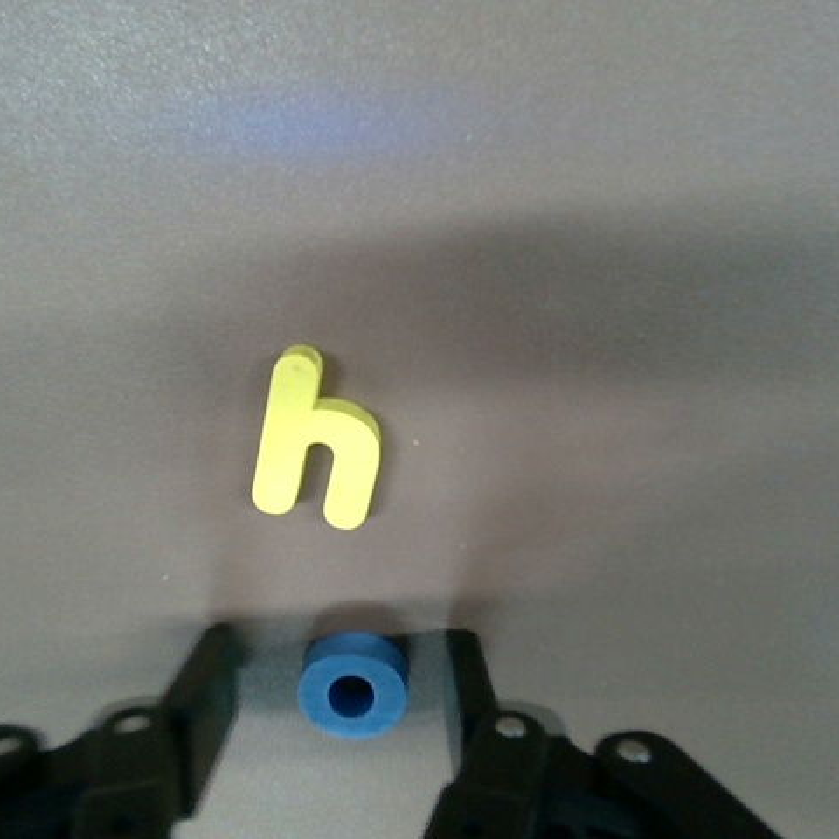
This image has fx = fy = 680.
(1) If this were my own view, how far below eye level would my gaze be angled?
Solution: 70°.
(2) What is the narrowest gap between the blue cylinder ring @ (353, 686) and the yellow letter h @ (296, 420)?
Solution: 3.0 cm.
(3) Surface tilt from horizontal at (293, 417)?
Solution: 1°.
